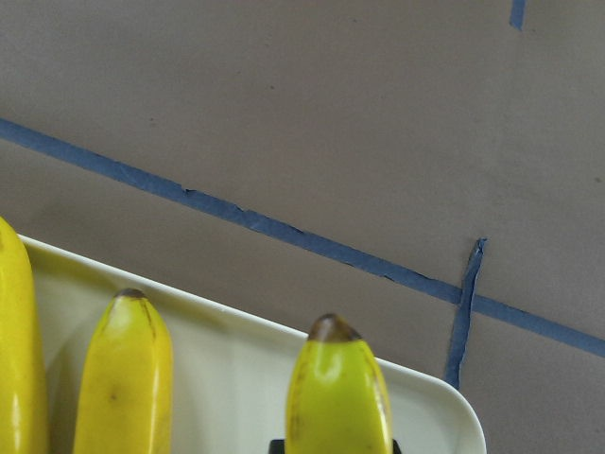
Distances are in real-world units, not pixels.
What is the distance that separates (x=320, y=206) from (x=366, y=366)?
126mm

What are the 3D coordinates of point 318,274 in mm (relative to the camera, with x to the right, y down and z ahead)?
(8, 24, 233)

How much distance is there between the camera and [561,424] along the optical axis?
0.784ft

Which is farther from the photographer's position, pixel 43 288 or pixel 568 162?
pixel 568 162

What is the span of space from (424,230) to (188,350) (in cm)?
14.4

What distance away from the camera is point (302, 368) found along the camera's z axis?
0.446 feet

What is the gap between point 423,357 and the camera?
233mm

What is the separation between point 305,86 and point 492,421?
214mm

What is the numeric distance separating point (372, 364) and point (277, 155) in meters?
0.145

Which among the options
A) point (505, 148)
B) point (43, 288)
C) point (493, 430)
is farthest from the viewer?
point (505, 148)

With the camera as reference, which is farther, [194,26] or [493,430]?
[194,26]

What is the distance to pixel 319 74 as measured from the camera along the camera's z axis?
0.883 feet

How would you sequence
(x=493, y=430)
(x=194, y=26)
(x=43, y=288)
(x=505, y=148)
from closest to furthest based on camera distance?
(x=43, y=288)
(x=493, y=430)
(x=194, y=26)
(x=505, y=148)

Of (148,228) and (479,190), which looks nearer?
(148,228)

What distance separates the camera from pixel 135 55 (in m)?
0.247

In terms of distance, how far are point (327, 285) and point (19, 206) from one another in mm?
157

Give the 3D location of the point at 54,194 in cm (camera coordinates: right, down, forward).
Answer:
(-12.2, -1.7, 21.6)

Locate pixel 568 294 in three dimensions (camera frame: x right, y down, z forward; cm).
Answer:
(15.9, 3.9, 26.3)

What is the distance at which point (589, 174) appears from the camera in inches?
11.49

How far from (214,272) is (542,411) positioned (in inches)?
7.57

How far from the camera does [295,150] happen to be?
25.1 centimetres

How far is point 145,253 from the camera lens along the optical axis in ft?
0.714

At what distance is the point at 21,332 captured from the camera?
6.52 inches
